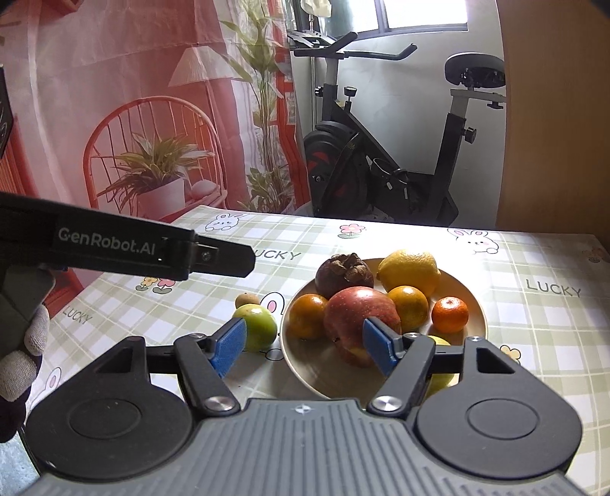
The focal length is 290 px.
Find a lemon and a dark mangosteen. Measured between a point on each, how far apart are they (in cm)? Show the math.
Lemon: pixel (409, 271), depth ≈ 26.9 cm
Dark mangosteen: pixel (342, 273), depth ≈ 27.2 cm
Difference across the image ≈ 6.7 cm
Depth difference = 27.2 - 26.9 = 0.3 cm
Total distance = √(difference across the image² + depth difference²) = √(6.7² + 0.3²) = 6.7 cm
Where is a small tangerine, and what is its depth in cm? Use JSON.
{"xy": [450, 314], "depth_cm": 23.2}
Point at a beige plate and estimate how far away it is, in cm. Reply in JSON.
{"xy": [471, 295], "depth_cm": 25.0}
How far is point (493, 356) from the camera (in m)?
0.069
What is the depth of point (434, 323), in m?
0.243
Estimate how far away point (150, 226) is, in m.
0.085
